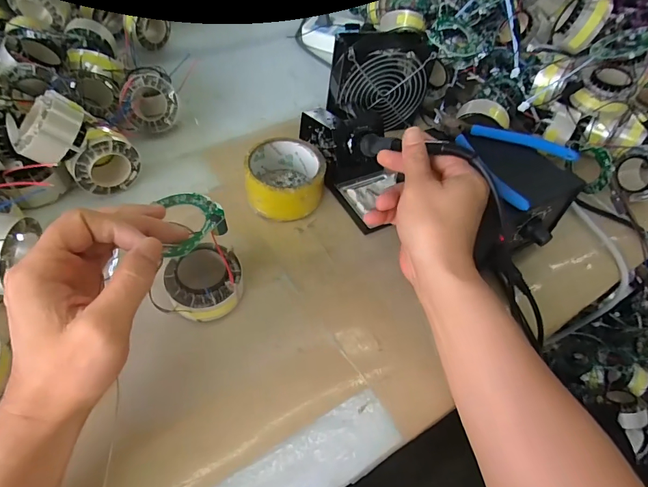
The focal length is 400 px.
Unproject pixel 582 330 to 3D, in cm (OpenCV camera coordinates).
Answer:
(48.9, 16.5, 74.8)

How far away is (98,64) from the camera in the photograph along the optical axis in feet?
1.635

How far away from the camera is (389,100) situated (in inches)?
19.96

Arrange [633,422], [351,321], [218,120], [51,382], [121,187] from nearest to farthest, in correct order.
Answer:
[51,382] < [351,321] < [121,187] < [218,120] < [633,422]

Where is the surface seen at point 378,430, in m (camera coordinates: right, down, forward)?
(0.043, 0.149, 0.316)

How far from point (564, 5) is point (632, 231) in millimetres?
297

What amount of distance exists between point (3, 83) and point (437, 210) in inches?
17.49

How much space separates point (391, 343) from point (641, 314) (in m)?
0.777

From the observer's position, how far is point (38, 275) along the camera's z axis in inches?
8.43

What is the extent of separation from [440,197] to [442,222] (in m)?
0.020

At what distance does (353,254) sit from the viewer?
1.329ft

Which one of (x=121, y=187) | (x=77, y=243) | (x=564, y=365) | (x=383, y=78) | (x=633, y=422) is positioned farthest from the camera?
(x=564, y=365)

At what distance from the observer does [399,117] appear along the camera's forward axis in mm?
534

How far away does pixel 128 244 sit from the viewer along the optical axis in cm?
25.1

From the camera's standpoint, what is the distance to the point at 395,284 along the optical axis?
1.249 feet

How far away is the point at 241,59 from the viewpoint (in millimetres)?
667

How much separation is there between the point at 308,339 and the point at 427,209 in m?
0.161

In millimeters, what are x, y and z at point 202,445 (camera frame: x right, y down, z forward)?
(-96, 160, 313)

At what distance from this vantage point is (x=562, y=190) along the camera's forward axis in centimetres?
38.4

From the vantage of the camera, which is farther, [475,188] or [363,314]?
[363,314]

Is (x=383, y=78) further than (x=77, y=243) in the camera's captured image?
Yes

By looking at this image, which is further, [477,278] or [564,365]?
[564,365]

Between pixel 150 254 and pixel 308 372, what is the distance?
0.179 m
